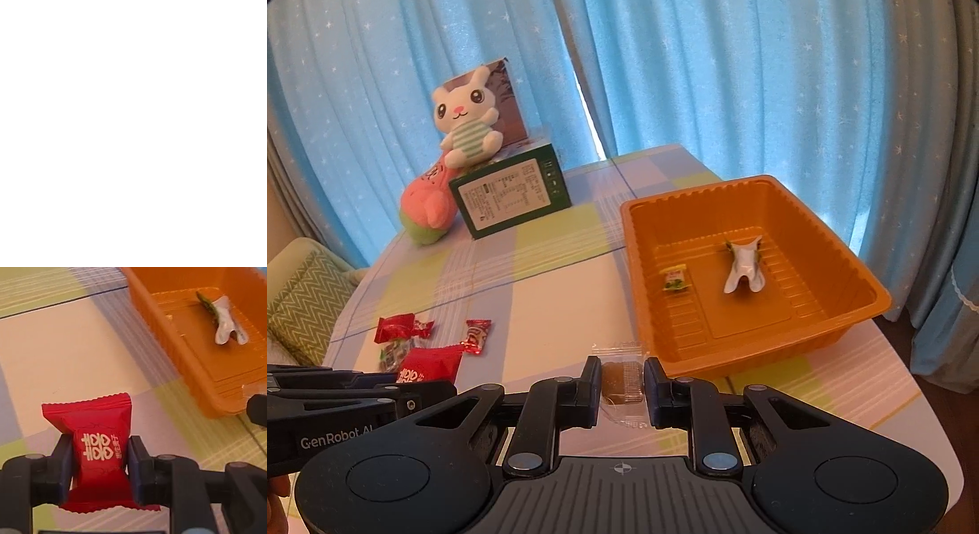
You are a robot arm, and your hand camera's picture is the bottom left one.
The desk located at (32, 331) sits 0.38 metres from the camera.
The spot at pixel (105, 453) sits 0.14 metres from the camera.
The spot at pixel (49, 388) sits 0.34 metres from the camera.
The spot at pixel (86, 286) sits 0.45 metres from the camera.
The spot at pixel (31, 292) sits 0.43 metres from the camera.
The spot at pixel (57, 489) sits 0.10 metres from the camera.
